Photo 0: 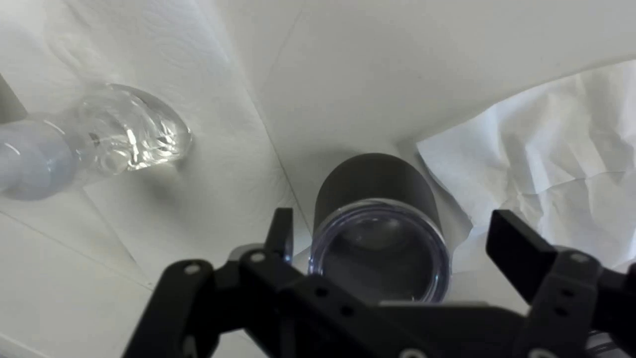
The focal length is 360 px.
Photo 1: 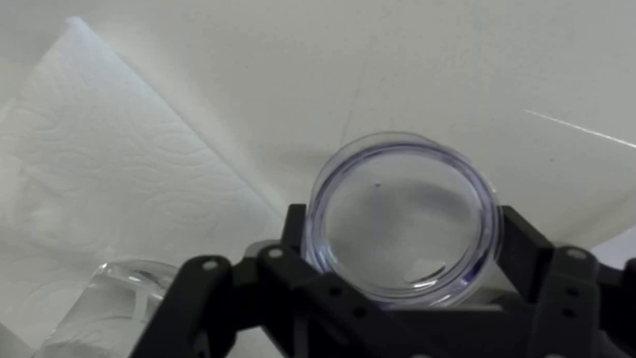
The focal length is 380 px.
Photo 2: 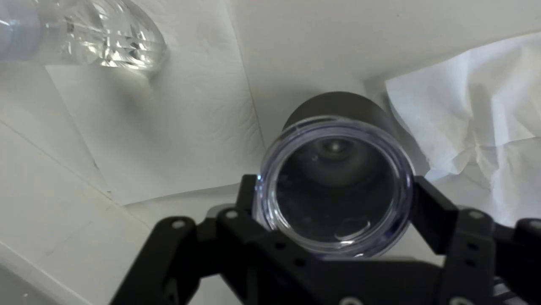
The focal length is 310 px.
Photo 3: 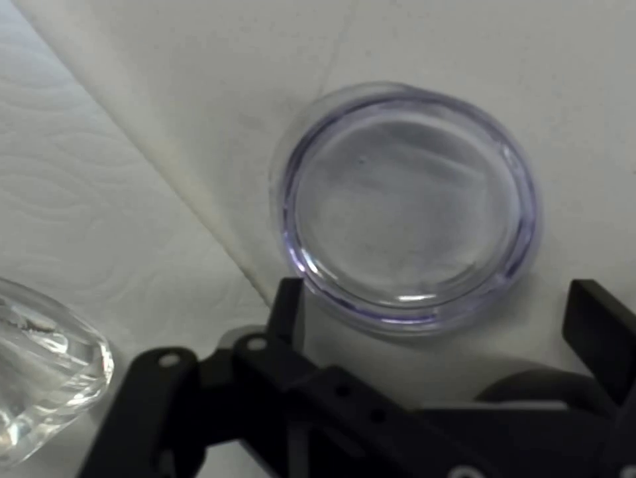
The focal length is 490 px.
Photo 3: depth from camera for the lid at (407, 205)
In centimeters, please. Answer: From where the picture was taken, the lid at (407, 205) is about 15.7 centimetres away.
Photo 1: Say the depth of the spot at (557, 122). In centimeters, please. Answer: The spot at (557, 122) sits 17.8 centimetres from the camera.
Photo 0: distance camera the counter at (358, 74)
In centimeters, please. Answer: The counter at (358, 74) lies at roughly 27.9 centimetres from the camera.
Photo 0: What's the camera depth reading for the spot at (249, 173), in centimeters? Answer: Relative to the camera, the spot at (249, 173) sits at a depth of 31.6 centimetres.
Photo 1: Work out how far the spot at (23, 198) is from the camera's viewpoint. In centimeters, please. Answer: The range from the camera to the spot at (23, 198) is 21.7 centimetres.
